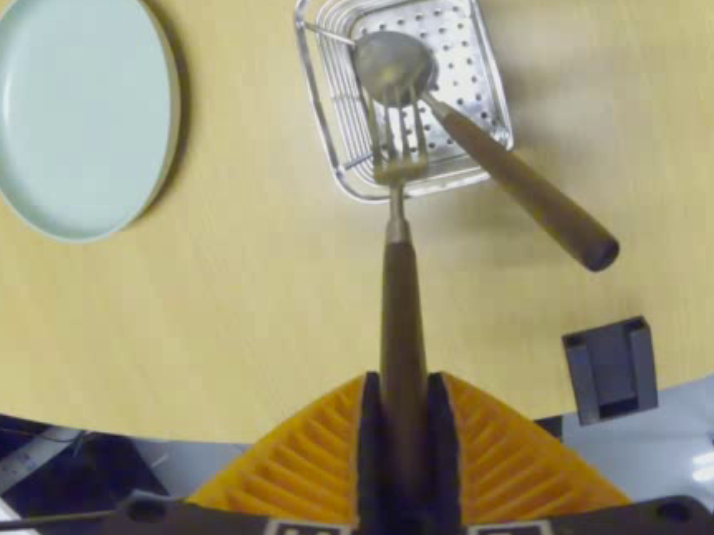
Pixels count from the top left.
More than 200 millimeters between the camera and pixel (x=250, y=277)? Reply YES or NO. YES
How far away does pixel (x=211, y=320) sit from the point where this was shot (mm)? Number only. 367
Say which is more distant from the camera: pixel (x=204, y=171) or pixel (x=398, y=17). pixel (x=204, y=171)
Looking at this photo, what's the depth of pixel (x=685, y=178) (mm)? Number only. 257
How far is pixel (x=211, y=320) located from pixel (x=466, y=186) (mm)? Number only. 205
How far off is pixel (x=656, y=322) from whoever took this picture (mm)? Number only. 290
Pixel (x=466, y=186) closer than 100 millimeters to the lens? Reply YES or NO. NO
